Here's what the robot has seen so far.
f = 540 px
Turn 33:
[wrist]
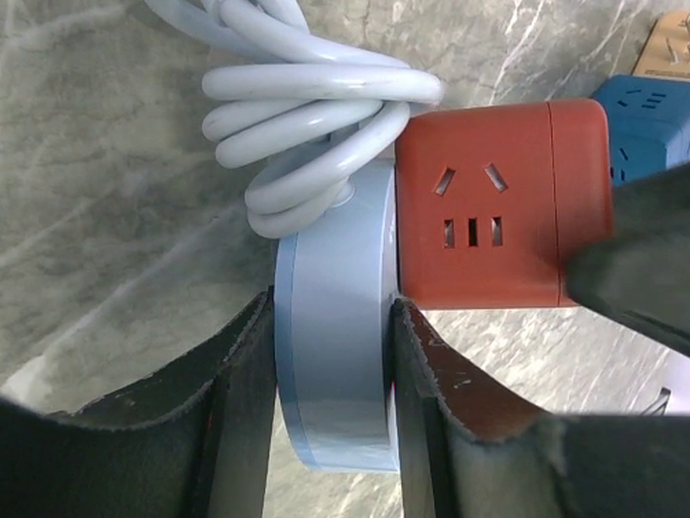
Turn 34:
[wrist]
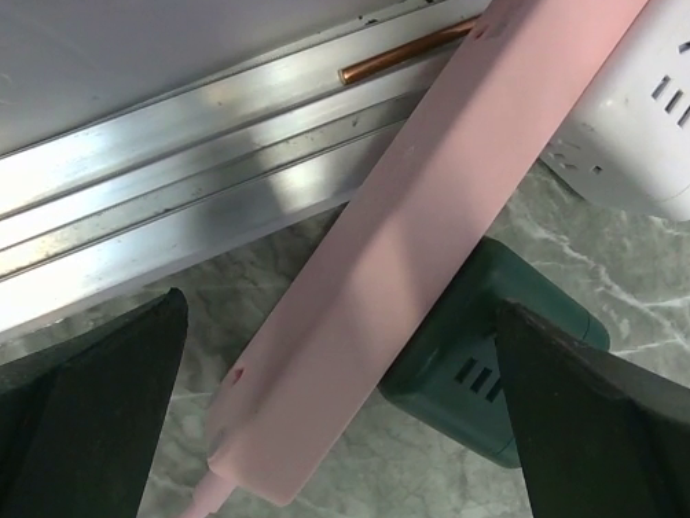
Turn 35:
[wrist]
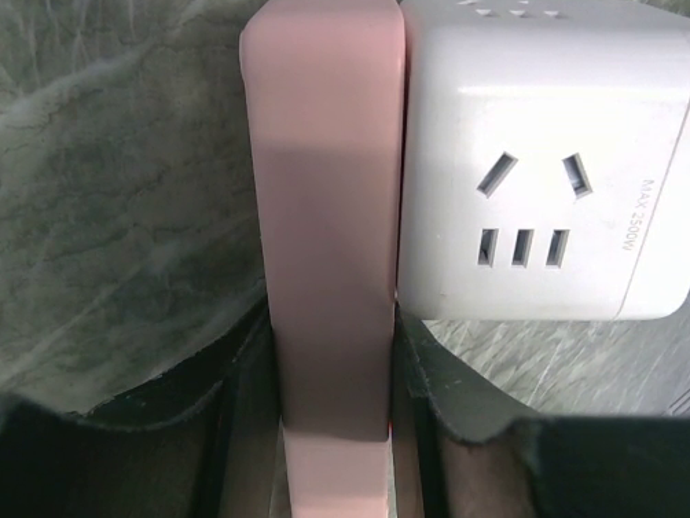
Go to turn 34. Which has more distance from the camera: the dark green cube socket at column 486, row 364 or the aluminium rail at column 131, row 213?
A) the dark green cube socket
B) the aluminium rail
B
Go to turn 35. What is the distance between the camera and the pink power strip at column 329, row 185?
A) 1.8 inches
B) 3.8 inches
B
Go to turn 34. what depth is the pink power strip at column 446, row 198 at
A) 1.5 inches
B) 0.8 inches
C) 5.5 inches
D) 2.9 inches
C
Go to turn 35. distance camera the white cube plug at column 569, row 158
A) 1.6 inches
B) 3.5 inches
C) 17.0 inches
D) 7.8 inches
B
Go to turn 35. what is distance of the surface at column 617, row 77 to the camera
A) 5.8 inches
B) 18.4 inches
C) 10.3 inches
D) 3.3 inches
D
